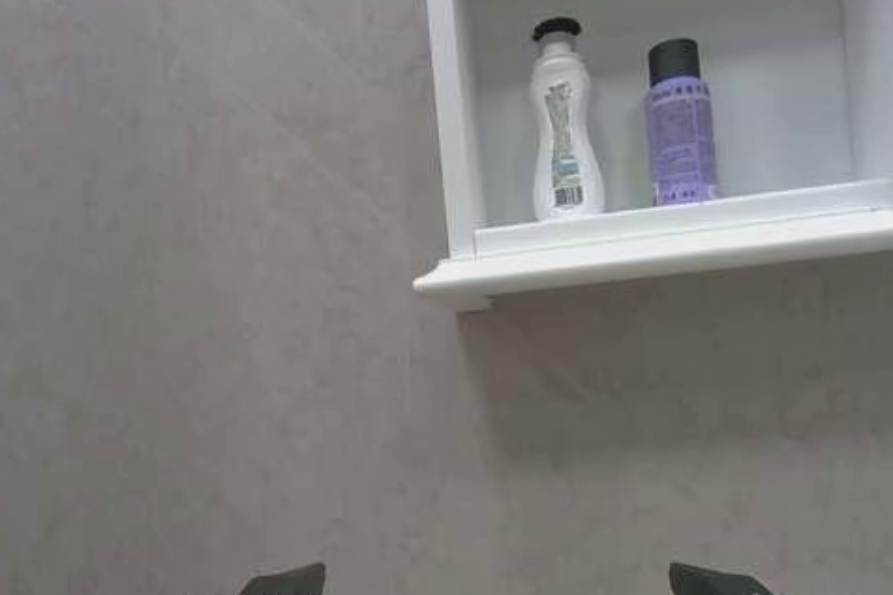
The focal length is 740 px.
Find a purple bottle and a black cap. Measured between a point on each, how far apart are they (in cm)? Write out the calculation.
Purple bottle: pixel (680, 143), depth ≈ 49.9 cm
Black cap: pixel (676, 59), depth ≈ 50.0 cm
Offset in the image plane ≈ 5.8 cm
Depth offset = 50.0 - 49.9 = 0.1 cm
Distance = √(offset in the image plane² + depth offset²) = √(5.8² + 0.1²) = 5.8 cm
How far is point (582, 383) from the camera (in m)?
0.576
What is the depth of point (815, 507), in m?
0.548
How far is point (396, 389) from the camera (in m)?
0.606
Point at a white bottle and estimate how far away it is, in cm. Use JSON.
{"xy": [567, 190], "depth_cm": 50.8}
